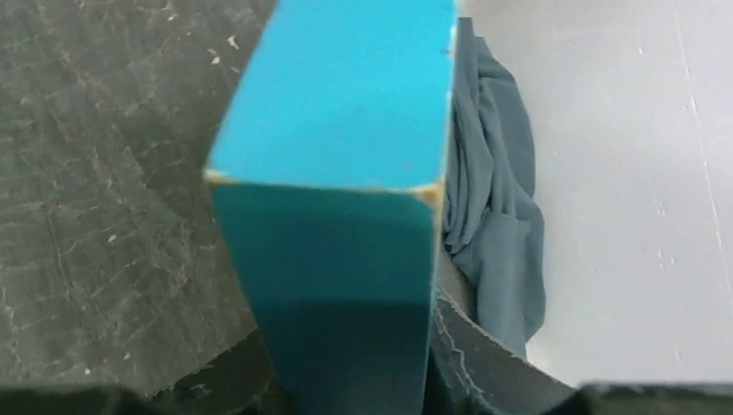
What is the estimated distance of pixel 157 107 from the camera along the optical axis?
390 millimetres

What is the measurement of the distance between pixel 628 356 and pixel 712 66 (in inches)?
13.05

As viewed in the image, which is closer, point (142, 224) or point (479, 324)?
point (142, 224)

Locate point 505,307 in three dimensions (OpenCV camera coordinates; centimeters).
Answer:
(14.9, 10.7, 60.4)

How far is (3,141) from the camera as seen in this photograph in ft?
1.040

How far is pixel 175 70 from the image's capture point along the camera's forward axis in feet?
1.329

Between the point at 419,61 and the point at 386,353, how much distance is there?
37 millimetres

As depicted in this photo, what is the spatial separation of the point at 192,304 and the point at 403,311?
343mm

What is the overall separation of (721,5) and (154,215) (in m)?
0.567

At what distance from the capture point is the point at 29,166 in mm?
324

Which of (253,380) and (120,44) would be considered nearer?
(253,380)

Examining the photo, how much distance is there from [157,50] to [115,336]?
0.194 meters

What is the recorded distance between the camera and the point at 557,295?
2.303 ft

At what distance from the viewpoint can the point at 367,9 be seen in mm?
71

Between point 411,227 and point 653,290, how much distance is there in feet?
2.179

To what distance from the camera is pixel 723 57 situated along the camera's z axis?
56.6 centimetres

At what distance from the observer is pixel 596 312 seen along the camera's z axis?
674 millimetres

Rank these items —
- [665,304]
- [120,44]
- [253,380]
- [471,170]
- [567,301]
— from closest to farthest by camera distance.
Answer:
[253,380] < [120,44] < [471,170] < [665,304] < [567,301]

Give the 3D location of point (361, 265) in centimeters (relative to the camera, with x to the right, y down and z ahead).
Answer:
(-0.1, 0.6, 6.2)

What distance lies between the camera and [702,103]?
0.582m

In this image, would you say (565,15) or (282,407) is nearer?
(282,407)

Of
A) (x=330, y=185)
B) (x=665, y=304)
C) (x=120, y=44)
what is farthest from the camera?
(x=665, y=304)

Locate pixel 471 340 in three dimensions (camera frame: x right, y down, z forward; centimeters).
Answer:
(1.8, 2.3, 9.6)
